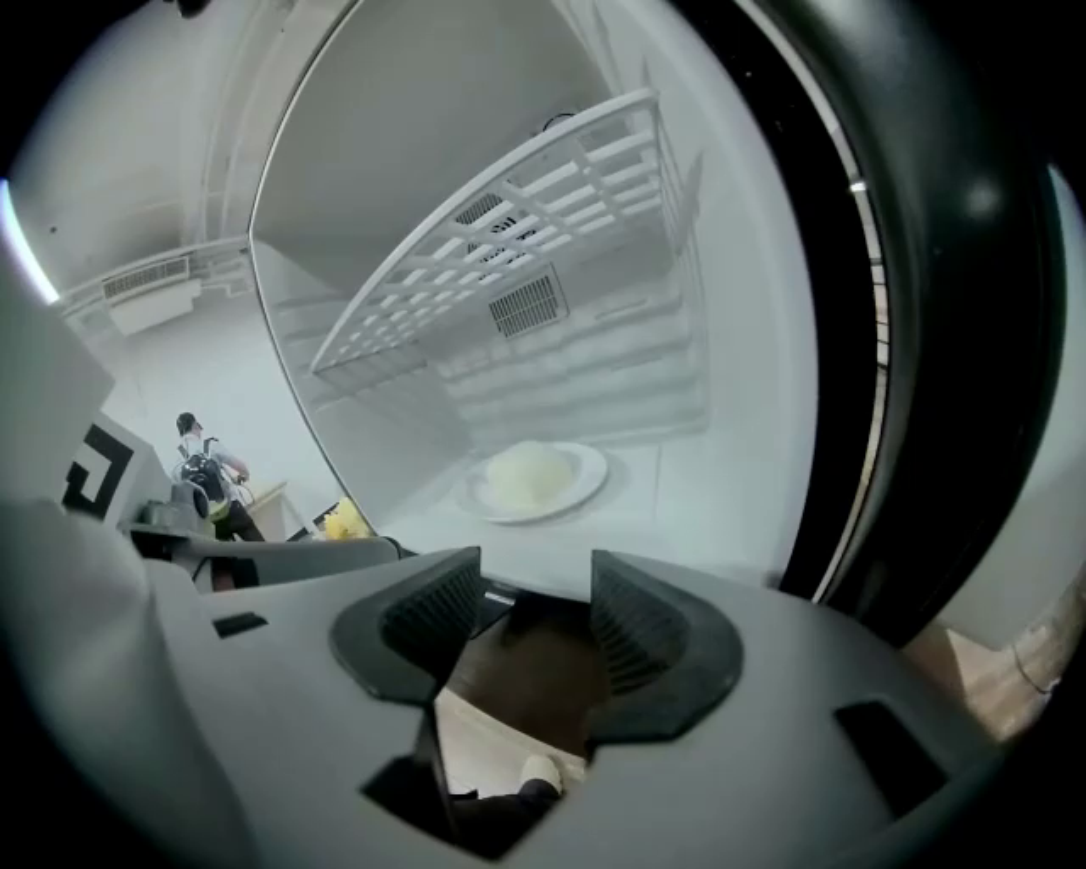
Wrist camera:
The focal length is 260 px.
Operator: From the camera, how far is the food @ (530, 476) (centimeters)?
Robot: 22.5 cm.
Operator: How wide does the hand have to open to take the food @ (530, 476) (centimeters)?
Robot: 8.1 cm.
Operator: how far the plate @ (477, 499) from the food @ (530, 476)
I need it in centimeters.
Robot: 7.3 cm.
